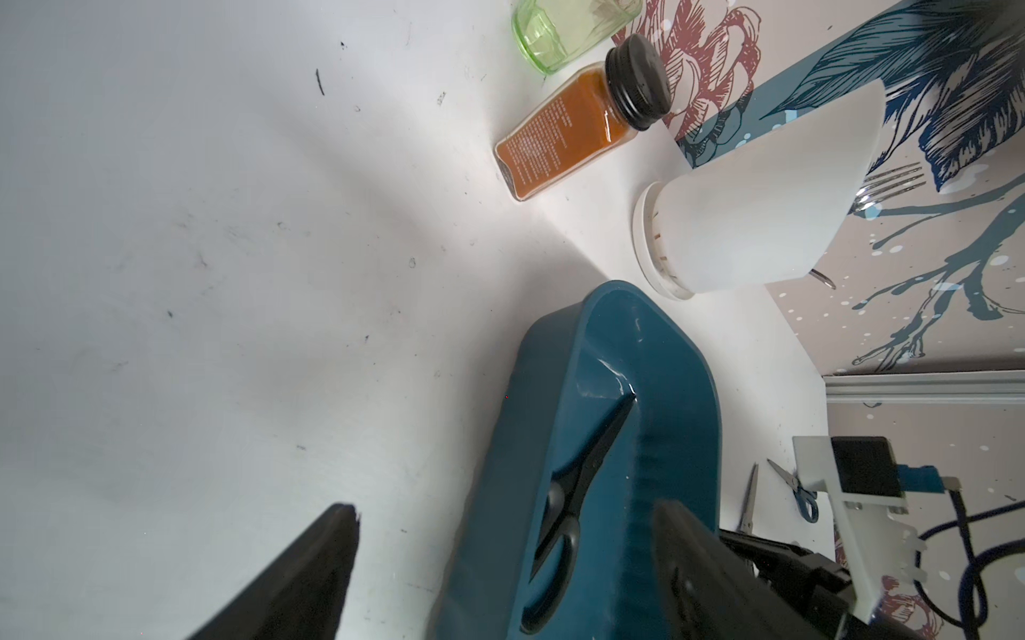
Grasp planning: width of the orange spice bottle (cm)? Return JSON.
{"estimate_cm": 4.3}
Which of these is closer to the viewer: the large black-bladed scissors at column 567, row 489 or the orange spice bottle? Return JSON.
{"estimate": "orange spice bottle"}
